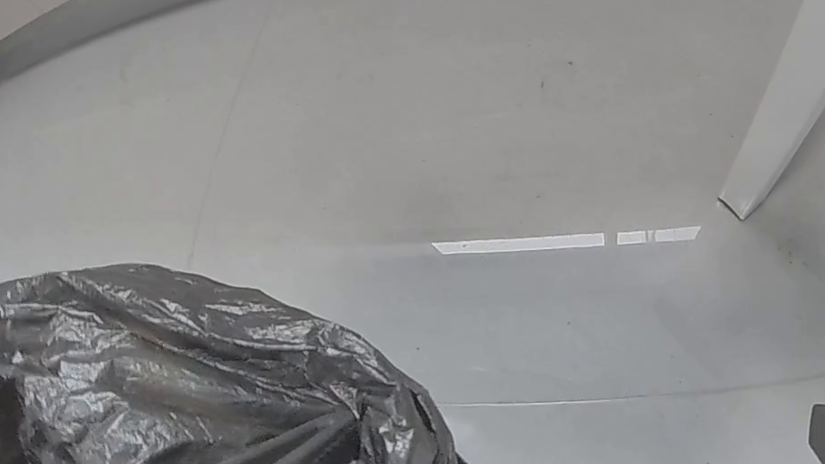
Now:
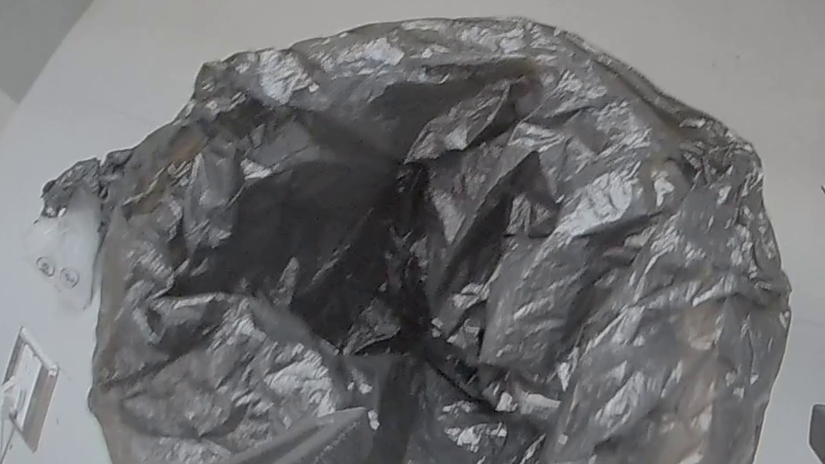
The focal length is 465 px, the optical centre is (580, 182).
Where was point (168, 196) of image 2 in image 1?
moved
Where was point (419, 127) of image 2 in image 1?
[28, 438]
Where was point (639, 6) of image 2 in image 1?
[440, 42]
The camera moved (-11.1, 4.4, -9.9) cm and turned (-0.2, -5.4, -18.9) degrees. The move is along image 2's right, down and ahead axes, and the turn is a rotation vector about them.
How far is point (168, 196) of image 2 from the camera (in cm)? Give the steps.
Same point in image 1: it moved, so can't triangulate
Estimated depth ≈ 14.7 cm
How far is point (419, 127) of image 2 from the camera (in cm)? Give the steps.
Same point in image 1: (28, 438)
Lens distortion: too large to triangulate
Estimated depth ≈ 19.0 cm
